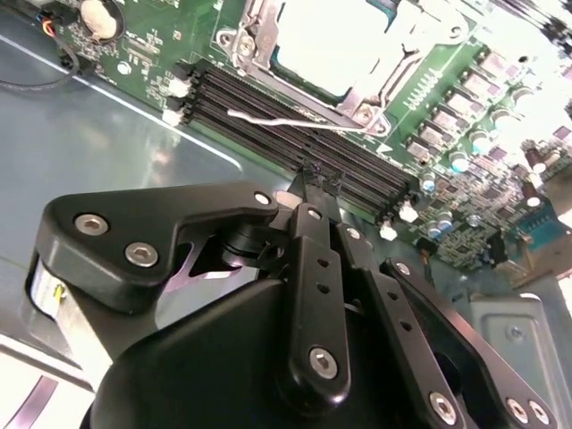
[INFO] sensor-to-spot at pixel column 153, row 216 distance: 0.082 metres
[INFO] direct distance the spot at pixel column 288, row 308–the spot at pixel column 212, row 71: 0.157 metres
[INFO] 3D dist the spot at pixel column 153, row 216 to the spot at pixel column 349, row 303: 0.056 metres
[INFO] 3D dist the spot at pixel column 399, row 408 to the spot at pixel column 504, row 210: 0.179 metres
[INFO] camera range gap the spot at pixel column 342, row 150 over the spot at pixel column 399, row 408: 0.141 metres
[INFO] more distant of the spot at pixel column 288, row 308 / the spot at pixel column 349, row 303: the spot at pixel column 349, row 303
[INFO] the spot at pixel column 212, row 71 camera distance: 0.191 metres
